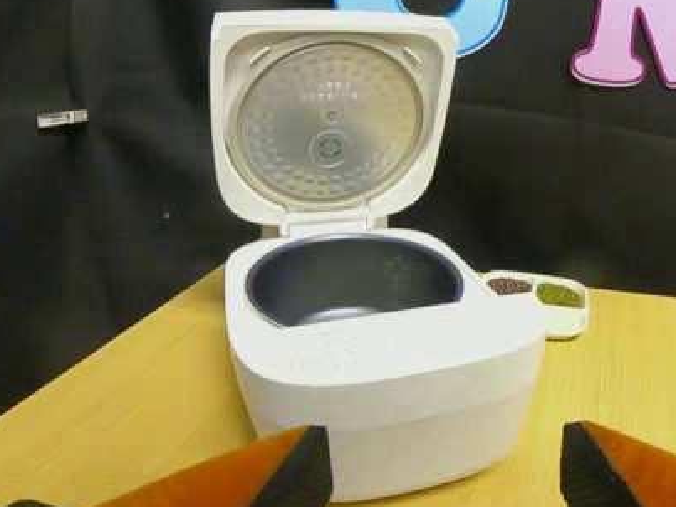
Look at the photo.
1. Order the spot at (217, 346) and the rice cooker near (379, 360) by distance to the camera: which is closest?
rice cooker near (379, 360)
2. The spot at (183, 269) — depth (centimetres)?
111.5
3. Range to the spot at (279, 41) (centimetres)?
45.6
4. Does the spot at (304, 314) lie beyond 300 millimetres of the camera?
Yes
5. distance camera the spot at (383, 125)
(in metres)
0.545
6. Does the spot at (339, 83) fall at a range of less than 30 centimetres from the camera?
No
